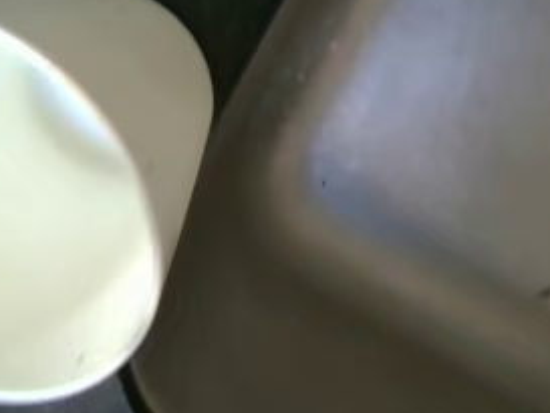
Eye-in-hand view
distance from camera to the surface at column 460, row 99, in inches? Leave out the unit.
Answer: 7.1
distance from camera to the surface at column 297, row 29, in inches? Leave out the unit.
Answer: 7.0
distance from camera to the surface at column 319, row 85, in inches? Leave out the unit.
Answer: 7.3
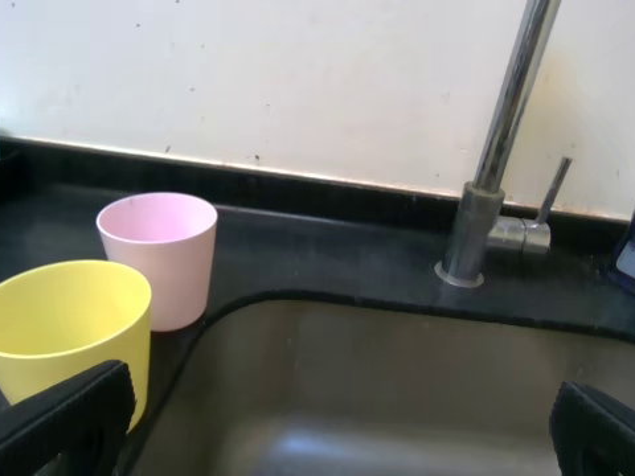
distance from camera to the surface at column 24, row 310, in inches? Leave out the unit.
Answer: 9.0
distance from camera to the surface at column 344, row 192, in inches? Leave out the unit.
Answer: 17.2
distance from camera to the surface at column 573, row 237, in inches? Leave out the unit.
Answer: 16.8
